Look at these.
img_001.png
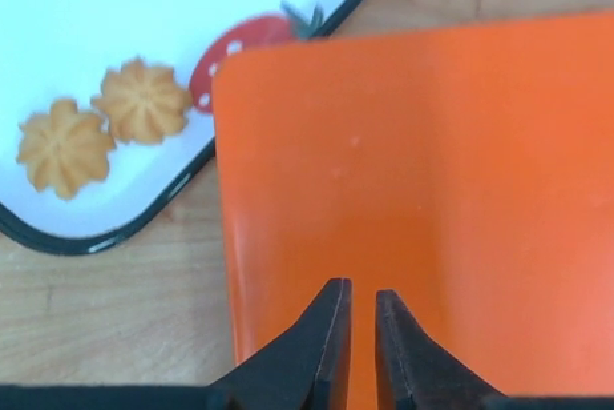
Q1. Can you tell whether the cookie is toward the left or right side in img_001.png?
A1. Left

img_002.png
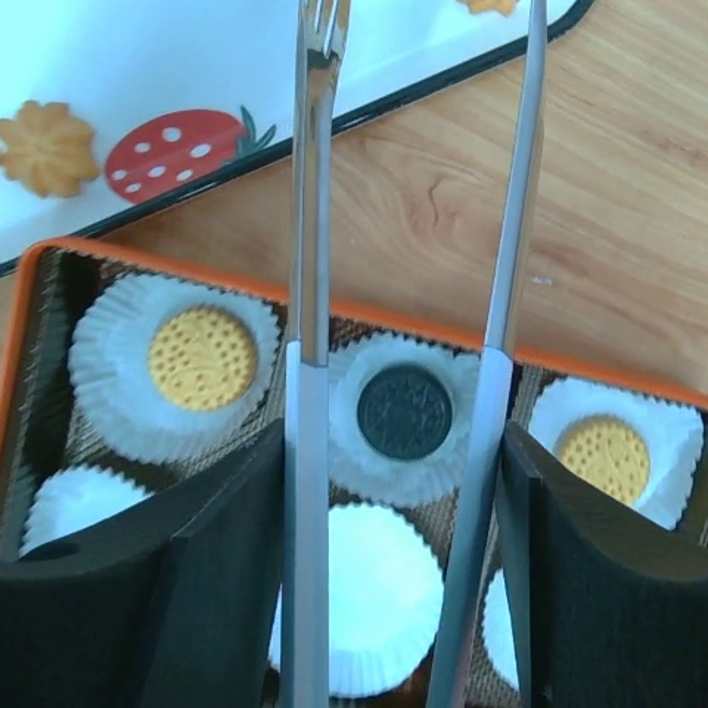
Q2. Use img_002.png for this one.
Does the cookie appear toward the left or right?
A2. Left

